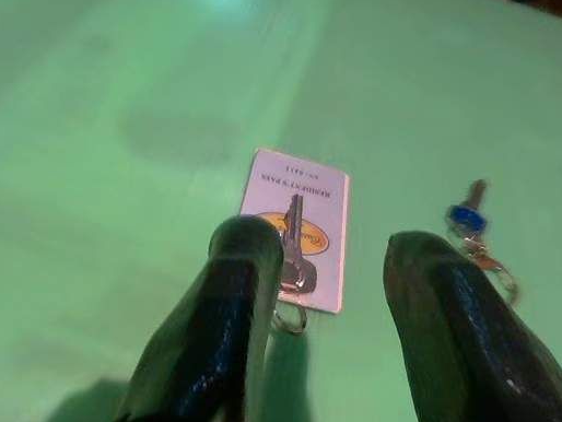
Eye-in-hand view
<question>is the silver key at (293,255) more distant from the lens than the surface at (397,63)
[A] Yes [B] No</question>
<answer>[B]</answer>
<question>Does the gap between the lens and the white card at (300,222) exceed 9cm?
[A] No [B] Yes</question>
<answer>[B]</answer>
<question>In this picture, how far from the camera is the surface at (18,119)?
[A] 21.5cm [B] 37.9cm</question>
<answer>[A]</answer>
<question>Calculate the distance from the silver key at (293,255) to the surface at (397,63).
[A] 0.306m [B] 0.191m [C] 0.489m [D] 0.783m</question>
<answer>[B]</answer>
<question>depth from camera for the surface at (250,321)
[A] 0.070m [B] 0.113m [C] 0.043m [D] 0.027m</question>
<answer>[A]</answer>
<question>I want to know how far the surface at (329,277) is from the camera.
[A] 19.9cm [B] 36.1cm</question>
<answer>[A]</answer>
